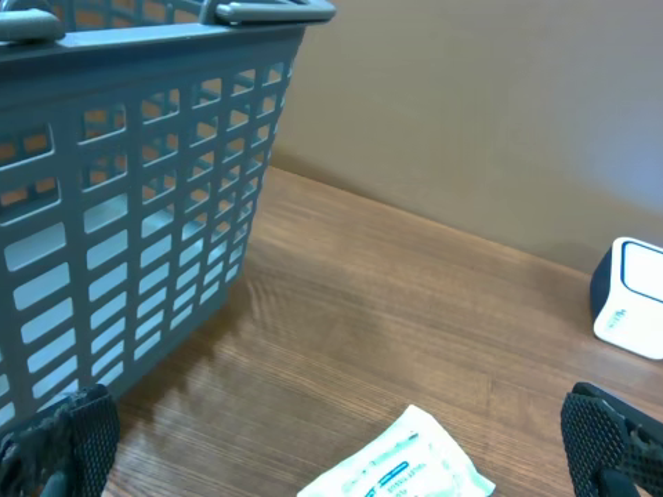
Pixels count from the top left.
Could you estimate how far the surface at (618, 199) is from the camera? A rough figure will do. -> 23 inches
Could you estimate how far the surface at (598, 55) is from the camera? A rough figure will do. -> 20 inches
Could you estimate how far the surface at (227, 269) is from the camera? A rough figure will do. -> 16 inches
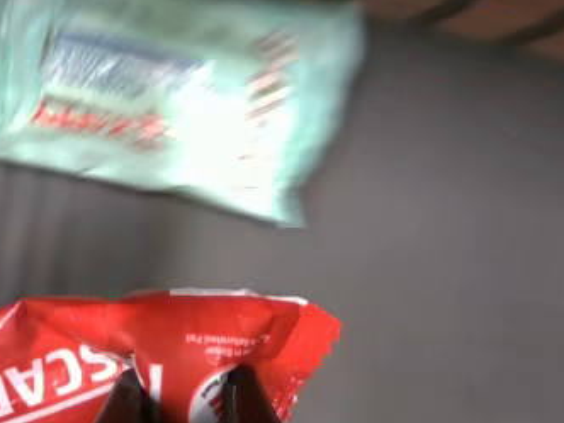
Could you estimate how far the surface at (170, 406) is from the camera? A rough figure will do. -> 3 inches
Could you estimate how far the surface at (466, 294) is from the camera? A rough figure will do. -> 10 inches
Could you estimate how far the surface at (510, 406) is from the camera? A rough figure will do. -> 10 inches
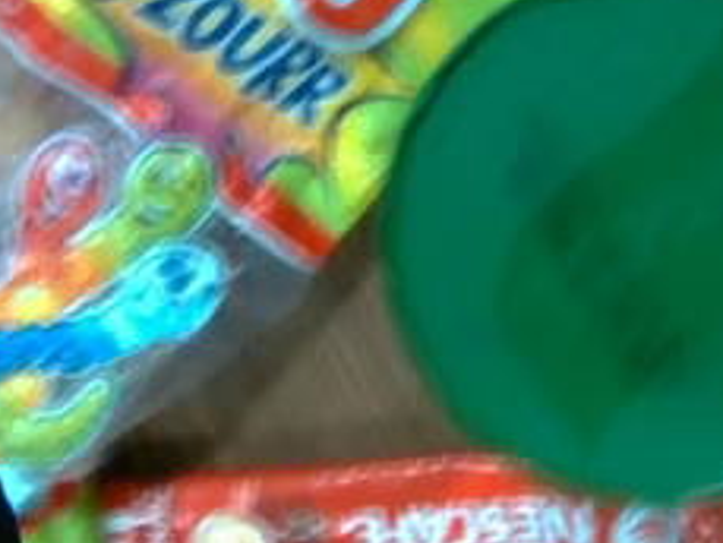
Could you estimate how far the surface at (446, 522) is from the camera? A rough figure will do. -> 8 inches
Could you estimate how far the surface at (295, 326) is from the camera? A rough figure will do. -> 9 inches
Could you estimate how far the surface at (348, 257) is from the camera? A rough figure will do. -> 8 inches
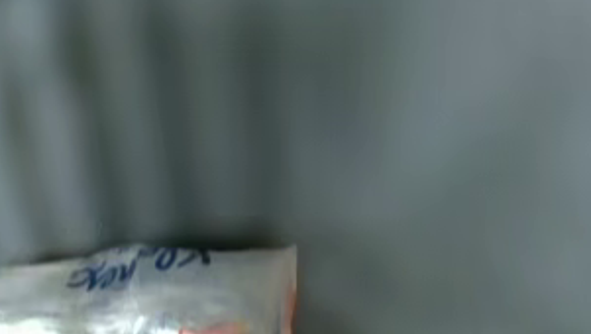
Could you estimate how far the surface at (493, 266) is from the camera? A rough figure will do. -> 4 inches
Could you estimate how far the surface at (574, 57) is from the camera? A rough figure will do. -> 4 inches
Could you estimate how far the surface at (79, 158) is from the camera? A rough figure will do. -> 4 inches
